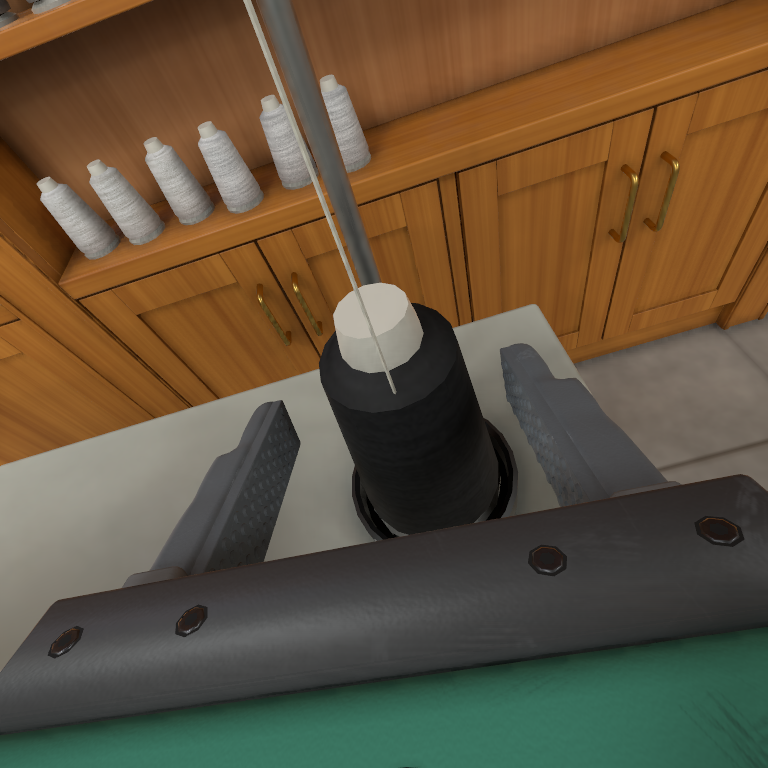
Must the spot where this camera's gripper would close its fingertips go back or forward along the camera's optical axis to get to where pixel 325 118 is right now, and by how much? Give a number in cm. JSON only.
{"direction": "back", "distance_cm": 3.4}

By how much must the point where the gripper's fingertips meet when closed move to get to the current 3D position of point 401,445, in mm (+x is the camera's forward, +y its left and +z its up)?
(-24, -2, -13)

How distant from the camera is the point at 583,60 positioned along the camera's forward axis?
0.68m

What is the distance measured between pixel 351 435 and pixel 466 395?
1.50 inches

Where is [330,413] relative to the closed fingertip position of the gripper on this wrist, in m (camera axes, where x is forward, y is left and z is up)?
(0.098, 0.035, -0.012)

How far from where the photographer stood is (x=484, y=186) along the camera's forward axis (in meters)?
0.67

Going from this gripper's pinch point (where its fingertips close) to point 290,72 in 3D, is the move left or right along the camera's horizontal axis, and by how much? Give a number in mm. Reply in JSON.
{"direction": "left", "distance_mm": 27}

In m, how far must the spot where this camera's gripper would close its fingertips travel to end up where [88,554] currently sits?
0.20

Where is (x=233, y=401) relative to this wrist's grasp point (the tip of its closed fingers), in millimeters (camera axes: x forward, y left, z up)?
(122, 100, -6)

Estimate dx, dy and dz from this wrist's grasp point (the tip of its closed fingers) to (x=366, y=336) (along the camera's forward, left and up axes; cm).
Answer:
(-4.3, 0.8, 1.7)

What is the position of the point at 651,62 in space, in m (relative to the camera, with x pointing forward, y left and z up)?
(0.626, -0.391, 0.470)

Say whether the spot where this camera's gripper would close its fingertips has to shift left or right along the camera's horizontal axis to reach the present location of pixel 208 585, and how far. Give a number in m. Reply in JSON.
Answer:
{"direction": "left", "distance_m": 0.031}

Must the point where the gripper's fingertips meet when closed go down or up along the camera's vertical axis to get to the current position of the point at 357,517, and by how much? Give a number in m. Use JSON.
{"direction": "down", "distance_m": 0.060}

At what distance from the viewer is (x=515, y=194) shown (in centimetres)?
70.1

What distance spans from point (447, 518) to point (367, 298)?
0.09 metres

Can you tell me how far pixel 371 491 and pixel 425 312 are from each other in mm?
75

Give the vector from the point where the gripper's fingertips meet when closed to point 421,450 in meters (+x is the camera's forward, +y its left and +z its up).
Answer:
(-0.021, -0.008, -0.015)

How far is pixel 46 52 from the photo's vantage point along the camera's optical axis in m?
0.58

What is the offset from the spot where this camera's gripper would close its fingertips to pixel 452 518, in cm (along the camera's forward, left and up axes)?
(1.4, -2.3, -4.7)

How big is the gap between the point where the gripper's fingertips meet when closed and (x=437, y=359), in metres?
0.04
